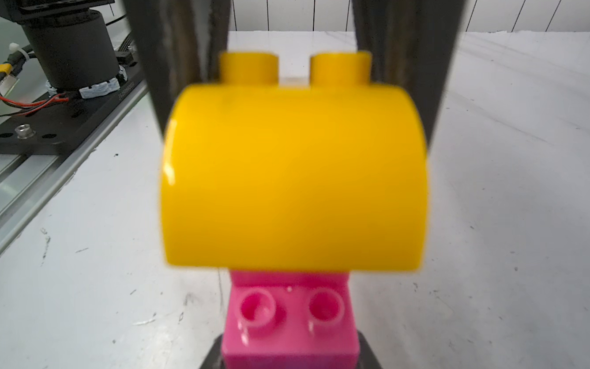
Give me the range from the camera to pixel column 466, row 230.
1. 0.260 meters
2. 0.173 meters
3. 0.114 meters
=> 2
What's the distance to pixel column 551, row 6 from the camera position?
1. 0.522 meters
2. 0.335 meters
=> 1
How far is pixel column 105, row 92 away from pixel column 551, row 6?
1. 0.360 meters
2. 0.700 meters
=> 2
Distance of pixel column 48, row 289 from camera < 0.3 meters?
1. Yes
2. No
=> 1
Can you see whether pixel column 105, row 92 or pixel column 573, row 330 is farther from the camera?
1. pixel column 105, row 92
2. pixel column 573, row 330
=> 1
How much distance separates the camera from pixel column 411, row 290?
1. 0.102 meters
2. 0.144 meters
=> 2
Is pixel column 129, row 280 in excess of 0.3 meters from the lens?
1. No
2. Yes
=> 1
